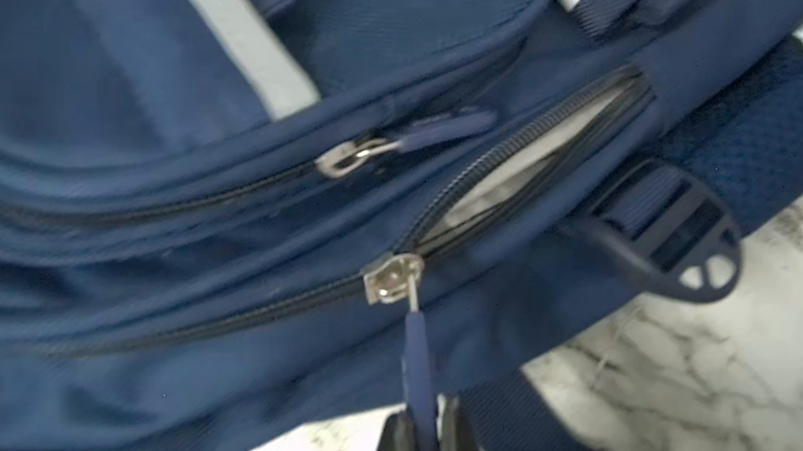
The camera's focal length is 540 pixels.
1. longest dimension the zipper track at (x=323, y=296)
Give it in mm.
76 millimeters
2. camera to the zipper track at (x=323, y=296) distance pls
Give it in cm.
12 centimeters
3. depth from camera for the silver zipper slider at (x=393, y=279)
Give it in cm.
11 centimeters
